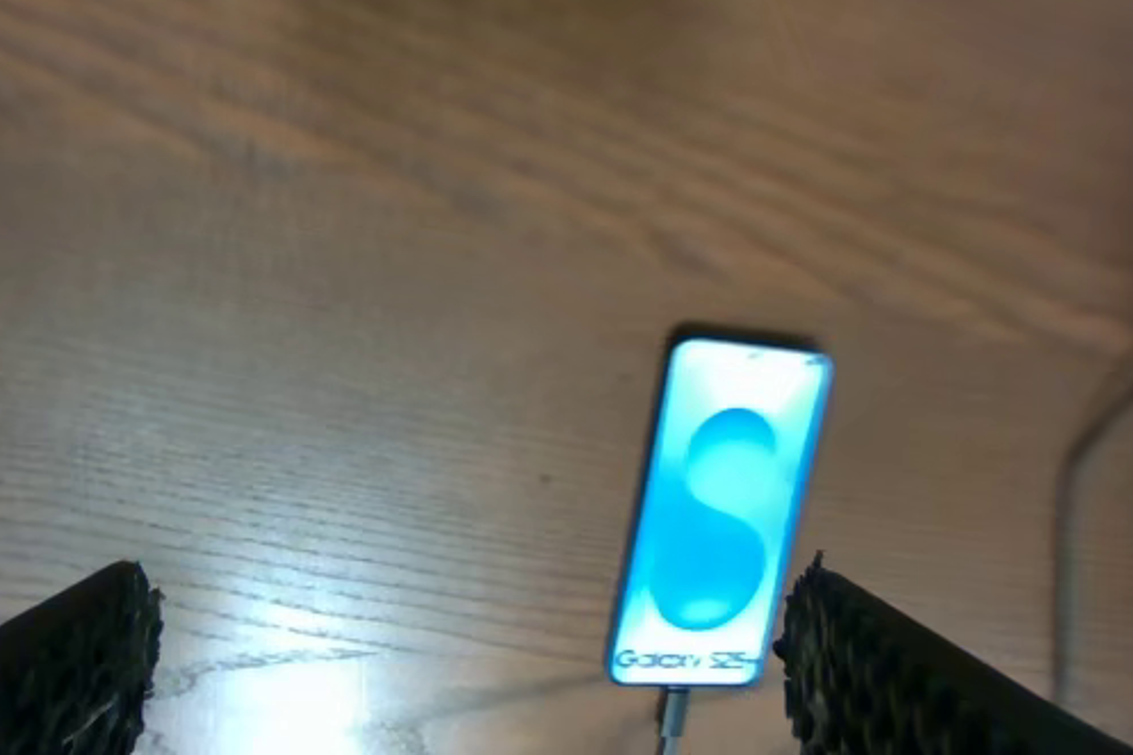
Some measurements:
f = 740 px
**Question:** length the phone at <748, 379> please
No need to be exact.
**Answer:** Probably 16 centimetres.

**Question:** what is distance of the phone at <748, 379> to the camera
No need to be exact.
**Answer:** About 31 centimetres from the camera.

